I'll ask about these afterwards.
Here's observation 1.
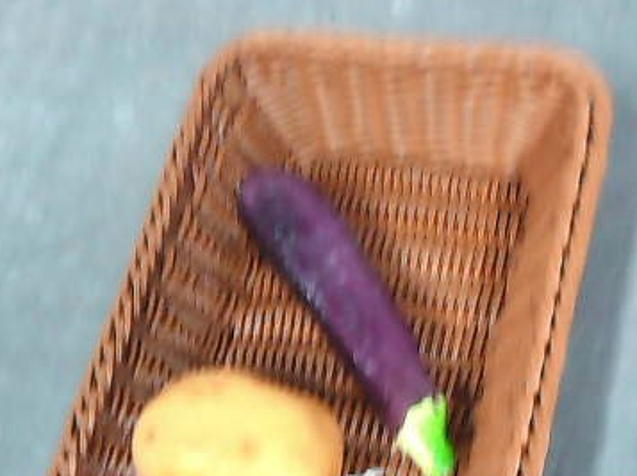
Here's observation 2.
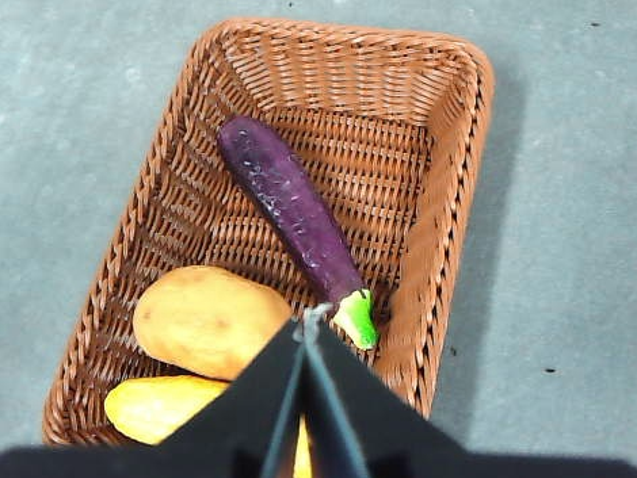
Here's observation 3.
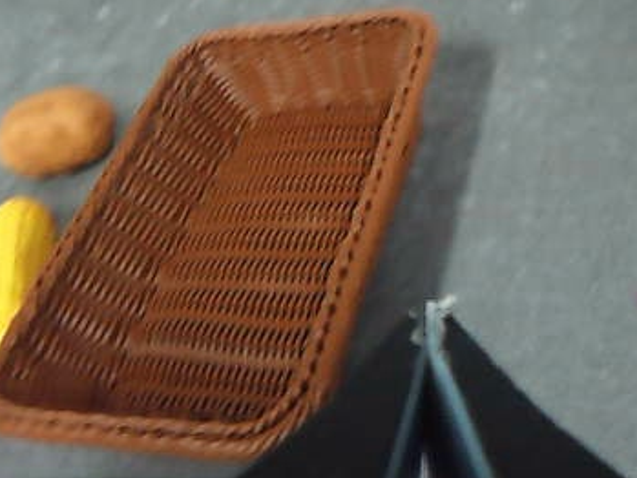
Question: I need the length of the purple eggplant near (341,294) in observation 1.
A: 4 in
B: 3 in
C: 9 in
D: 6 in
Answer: D

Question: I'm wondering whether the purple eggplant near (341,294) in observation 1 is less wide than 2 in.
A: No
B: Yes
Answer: B

